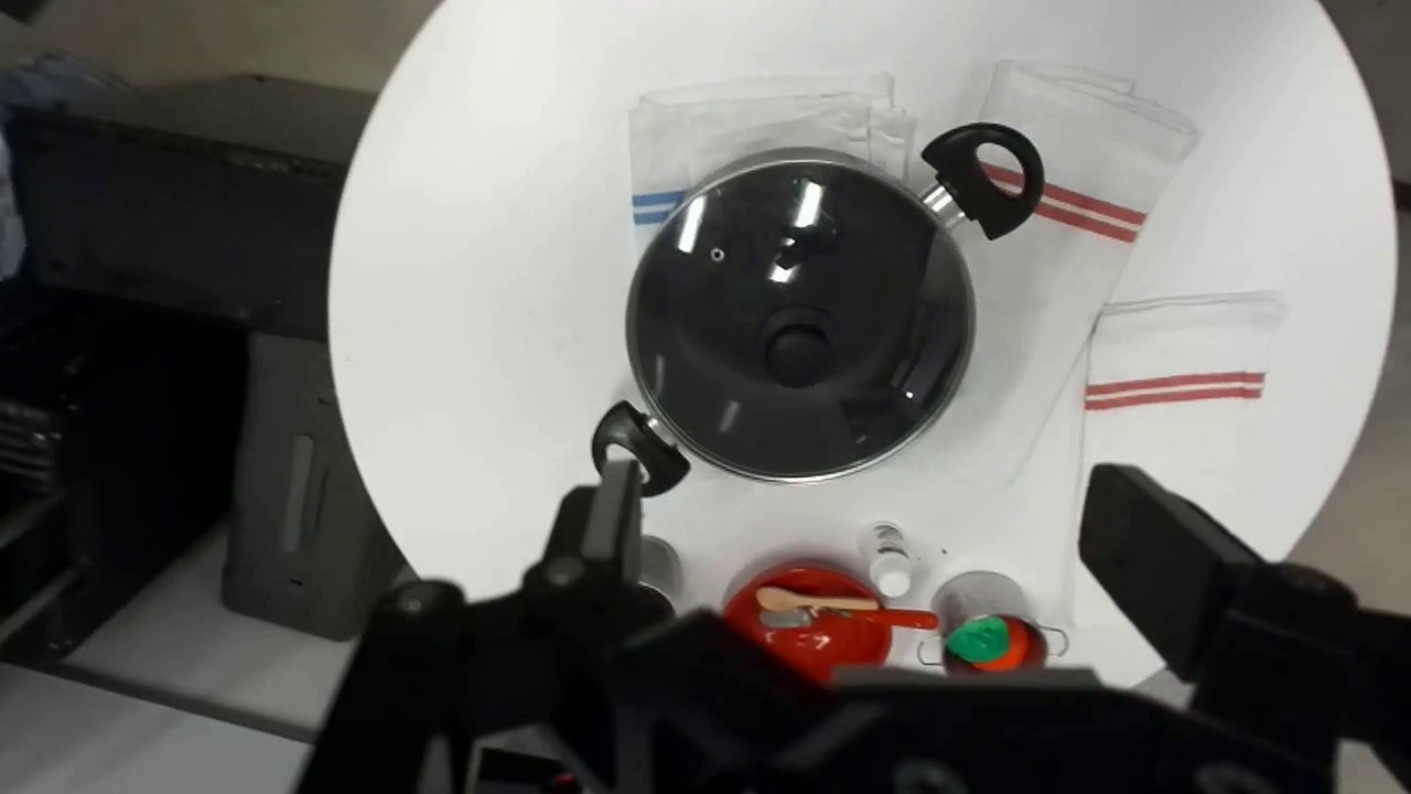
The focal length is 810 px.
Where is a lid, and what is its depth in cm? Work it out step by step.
Position in the image: (717, 331)
Edge pixels: (703, 458), (897, 184)
Size in the image = √((897 - 703)² + (458 - 184)²) = 336 px
Physical size ≈ 24.6 cm
Depth = focal length · physical size / size in the image = 810 · 24.6 / 336 = 59.3 cm
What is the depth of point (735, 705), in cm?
8.4
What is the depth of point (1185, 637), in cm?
13.0
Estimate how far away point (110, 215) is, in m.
1.026
